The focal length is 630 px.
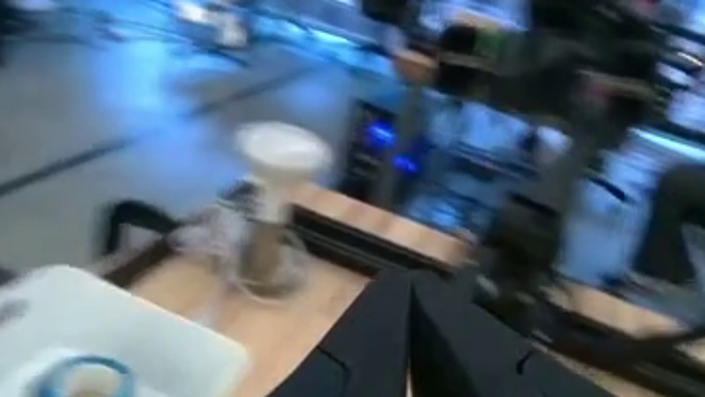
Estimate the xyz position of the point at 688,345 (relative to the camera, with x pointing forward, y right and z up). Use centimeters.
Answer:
(68.3, 36.8, -16.1)

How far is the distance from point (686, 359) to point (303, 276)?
0.459m

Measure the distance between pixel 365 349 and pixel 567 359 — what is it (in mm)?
700

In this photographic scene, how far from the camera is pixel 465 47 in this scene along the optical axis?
0.535 metres

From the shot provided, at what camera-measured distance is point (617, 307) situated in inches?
32.36

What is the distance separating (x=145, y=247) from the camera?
2.233ft

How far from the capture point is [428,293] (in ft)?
0.310

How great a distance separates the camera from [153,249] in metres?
0.688

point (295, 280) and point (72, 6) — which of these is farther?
point (72, 6)

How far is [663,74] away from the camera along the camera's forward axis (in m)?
0.463

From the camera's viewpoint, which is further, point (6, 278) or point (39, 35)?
point (39, 35)

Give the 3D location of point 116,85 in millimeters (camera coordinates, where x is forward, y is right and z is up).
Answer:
(3486, -1326, 634)

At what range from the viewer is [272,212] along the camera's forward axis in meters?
0.677

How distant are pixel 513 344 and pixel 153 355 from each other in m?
0.492

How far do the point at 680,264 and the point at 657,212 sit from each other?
182mm

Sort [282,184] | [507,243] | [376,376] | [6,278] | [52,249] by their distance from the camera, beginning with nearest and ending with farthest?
[376,376], [282,184], [507,243], [6,278], [52,249]

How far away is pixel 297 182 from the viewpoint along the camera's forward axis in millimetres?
641

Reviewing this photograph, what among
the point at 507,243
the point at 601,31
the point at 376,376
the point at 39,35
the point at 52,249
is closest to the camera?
the point at 376,376

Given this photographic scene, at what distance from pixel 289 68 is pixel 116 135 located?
1746 millimetres

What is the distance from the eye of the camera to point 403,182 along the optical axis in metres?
2.580

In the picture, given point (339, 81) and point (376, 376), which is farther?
point (339, 81)

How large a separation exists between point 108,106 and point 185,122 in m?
0.396

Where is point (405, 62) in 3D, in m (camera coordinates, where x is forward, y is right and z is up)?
(1.970, 0.167, 0.430)
